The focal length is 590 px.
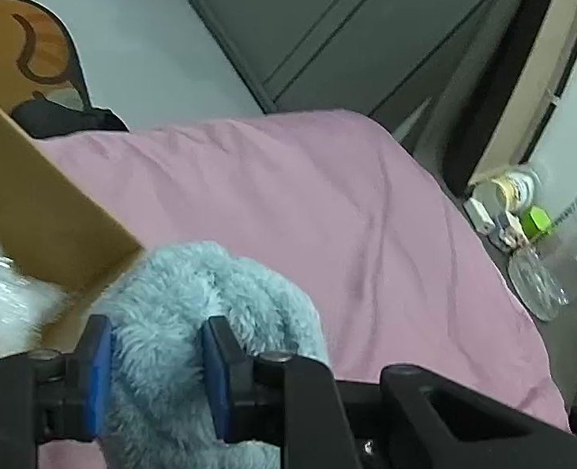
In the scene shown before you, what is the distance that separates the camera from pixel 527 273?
80.5 cm

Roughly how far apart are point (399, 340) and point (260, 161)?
0.675 ft

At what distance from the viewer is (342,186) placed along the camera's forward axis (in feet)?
1.913

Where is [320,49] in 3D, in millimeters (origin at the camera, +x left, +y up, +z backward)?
(-89, 446, -1384)

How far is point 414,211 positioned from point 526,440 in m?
0.573

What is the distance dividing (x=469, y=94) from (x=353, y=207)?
356 mm

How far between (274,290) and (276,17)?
1393mm

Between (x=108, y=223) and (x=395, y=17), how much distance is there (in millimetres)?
1128

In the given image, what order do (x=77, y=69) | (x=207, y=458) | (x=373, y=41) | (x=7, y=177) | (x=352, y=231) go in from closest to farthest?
(x=207, y=458) < (x=7, y=177) < (x=352, y=231) < (x=77, y=69) < (x=373, y=41)

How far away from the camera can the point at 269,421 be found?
4.15 inches

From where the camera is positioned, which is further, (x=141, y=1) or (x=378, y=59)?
(x=141, y=1)

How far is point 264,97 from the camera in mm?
1514

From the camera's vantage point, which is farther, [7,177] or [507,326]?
[507,326]

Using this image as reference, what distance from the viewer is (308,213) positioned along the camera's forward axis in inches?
20.93

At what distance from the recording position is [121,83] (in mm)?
1223

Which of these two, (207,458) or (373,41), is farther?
(373,41)

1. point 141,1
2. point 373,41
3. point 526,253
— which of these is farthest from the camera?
point 141,1

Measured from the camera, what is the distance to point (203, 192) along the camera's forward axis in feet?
1.537

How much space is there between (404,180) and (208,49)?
101.3 cm

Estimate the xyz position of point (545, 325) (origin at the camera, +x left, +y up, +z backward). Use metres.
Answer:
(-0.390, -0.138, -0.816)

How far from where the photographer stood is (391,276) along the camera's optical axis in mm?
553

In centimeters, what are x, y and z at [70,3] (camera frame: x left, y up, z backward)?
(50.5, 55.4, -125.3)

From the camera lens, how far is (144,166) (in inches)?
17.28
